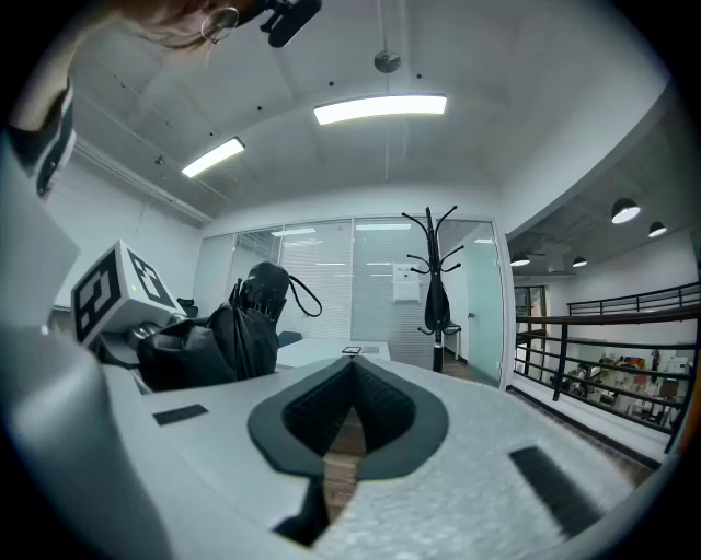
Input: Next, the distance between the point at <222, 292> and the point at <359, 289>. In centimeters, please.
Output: approximately 242.4 centimeters
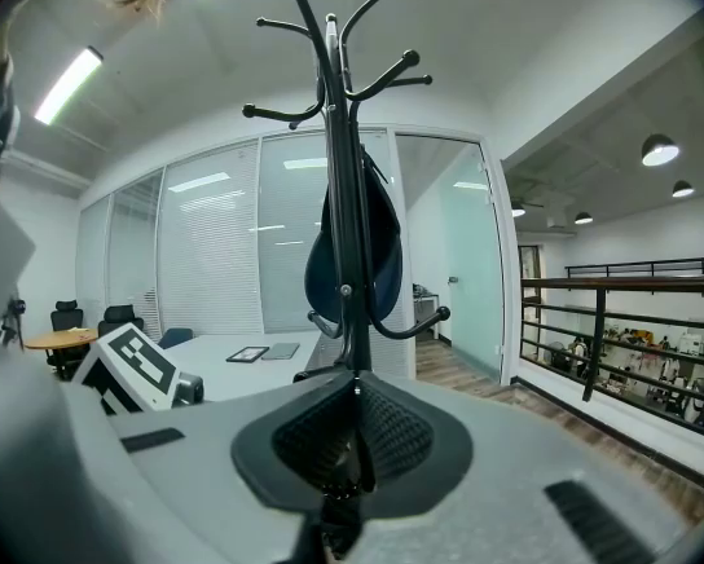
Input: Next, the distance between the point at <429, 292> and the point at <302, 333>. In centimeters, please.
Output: approximately 205.8 centimeters
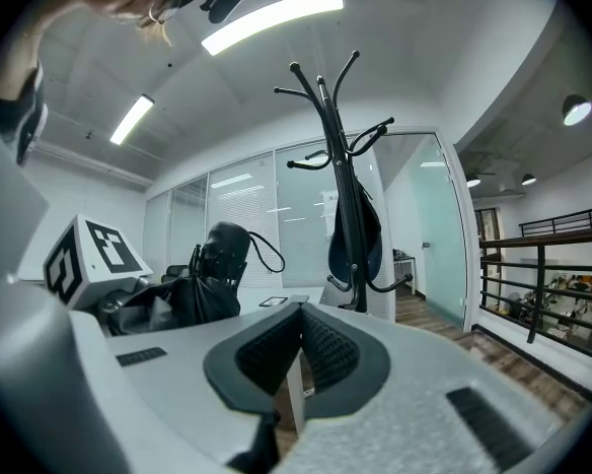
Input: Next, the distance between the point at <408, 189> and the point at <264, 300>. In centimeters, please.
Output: approximately 249.2 centimeters
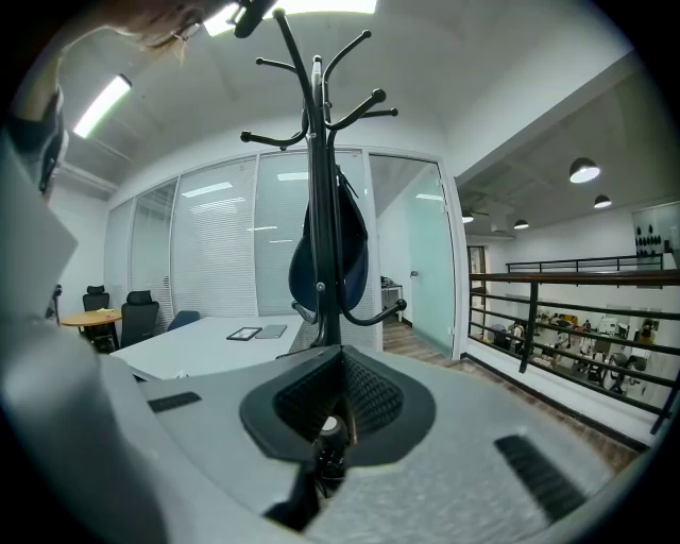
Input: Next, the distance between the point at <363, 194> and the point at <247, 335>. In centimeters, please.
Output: approximately 148.3 centimeters
